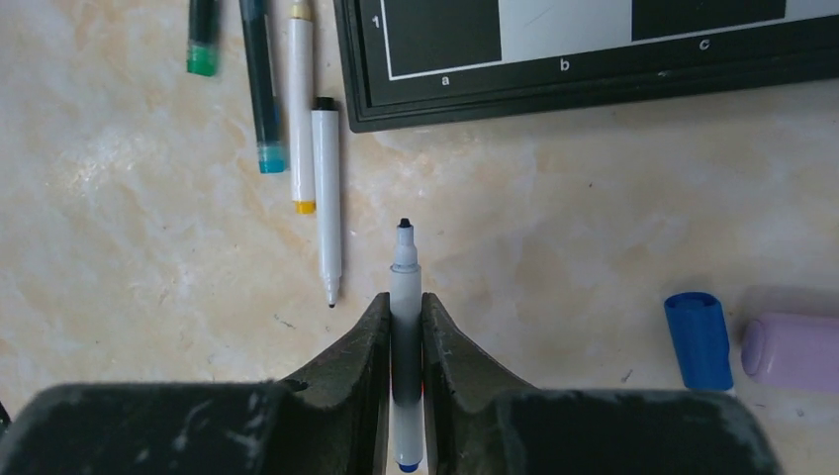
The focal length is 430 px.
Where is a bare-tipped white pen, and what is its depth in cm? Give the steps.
Pixel: (325, 114)
Edges: (324, 97), (328, 304)
Apparent size = sqrt((328 - 324)**2 + (304 - 97)**2) = 207 px
Physical size ~ 8.3 cm
Depth = focal length * physical size / apparent size = 430 * 8.3 / 207 = 17.2 cm
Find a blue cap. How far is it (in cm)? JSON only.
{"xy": [695, 307], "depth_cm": 13.8}
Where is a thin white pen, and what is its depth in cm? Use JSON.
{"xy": [301, 83], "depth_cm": 16.0}
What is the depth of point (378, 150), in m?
0.166
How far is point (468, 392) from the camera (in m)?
0.069
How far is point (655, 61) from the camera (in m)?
0.117
